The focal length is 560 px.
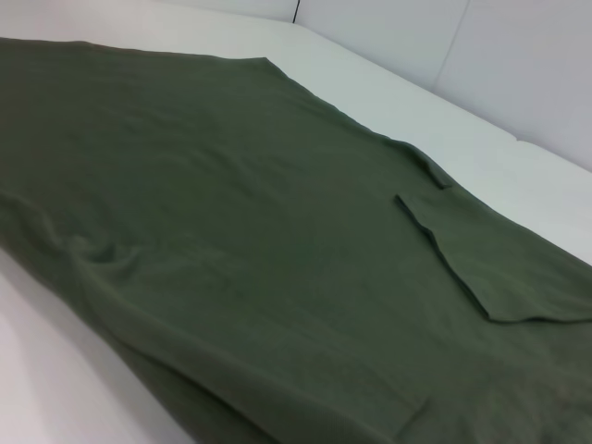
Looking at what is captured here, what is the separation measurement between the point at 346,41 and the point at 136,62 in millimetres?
605

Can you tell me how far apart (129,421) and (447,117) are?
2.581 ft

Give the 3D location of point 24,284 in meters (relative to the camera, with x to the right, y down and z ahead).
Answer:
(-0.141, 0.031, 0.302)

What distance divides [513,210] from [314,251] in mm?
307

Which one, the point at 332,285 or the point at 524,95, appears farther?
the point at 524,95

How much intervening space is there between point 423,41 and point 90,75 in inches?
26.24

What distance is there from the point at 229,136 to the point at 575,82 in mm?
596

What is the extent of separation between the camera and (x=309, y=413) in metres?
0.275

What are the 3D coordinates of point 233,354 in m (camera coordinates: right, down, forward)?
(-0.029, 0.067, 0.295)

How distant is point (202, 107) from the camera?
0.618 m

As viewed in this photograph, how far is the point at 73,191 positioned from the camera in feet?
1.289

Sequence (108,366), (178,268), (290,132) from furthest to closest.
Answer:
(290,132)
(178,268)
(108,366)

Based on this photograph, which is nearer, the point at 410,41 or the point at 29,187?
the point at 29,187

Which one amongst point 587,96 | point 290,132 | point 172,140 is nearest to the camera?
point 172,140

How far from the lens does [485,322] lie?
0.399 metres

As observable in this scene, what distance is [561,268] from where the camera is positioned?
0.506 m

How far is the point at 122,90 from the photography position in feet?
1.940

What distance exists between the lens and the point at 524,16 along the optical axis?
91.1cm

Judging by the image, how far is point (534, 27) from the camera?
35.55 inches

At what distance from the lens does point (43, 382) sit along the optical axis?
25.1 centimetres

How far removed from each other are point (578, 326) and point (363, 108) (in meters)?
0.469

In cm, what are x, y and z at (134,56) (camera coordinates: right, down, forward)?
(-19.1, -20.9, 69.8)

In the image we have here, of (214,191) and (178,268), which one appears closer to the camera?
(178,268)
